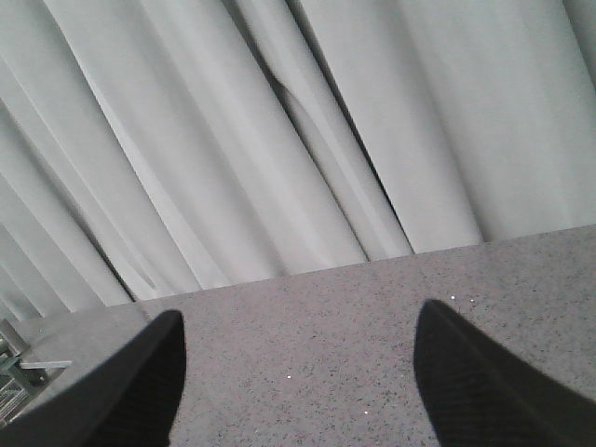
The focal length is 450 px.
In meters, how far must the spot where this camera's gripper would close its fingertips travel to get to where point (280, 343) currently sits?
0.514

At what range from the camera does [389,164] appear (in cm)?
59.7

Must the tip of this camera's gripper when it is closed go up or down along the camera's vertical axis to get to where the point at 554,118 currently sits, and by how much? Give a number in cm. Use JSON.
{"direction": "up", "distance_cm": 13.3}

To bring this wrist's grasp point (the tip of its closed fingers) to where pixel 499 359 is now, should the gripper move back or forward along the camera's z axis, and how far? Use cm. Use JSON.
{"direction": "back", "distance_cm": 3.4}

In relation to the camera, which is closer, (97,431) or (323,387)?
(97,431)

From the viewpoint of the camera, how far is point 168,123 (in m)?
0.722

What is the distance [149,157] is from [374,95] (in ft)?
1.291

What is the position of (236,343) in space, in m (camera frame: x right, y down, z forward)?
(-0.095, 0.188, 0.664)

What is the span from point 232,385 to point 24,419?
21.33 inches

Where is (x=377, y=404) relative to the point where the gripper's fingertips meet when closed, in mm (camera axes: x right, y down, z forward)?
(72, 151, 323)

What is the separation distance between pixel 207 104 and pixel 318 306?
35.1 centimetres

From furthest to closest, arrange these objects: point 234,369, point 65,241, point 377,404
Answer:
point 65,241 → point 234,369 → point 377,404

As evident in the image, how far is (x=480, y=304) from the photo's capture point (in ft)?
1.634

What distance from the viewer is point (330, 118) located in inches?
23.59

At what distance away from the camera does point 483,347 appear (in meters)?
0.087

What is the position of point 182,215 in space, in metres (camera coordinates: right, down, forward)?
(-0.207, 0.003, 0.792)

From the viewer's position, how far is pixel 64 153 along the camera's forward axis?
0.821 m

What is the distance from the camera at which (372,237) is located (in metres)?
0.677

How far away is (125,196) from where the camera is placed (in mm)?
854

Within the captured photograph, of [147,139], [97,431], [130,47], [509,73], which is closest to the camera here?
[97,431]

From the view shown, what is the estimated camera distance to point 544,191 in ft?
1.781

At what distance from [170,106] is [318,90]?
0.844ft

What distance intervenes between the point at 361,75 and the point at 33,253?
90.3 cm

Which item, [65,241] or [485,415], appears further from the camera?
[65,241]

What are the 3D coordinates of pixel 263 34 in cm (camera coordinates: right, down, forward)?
(-5.0, -23.2, 59.6)

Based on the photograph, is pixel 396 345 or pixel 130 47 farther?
pixel 130 47

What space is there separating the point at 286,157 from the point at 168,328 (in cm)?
57.4
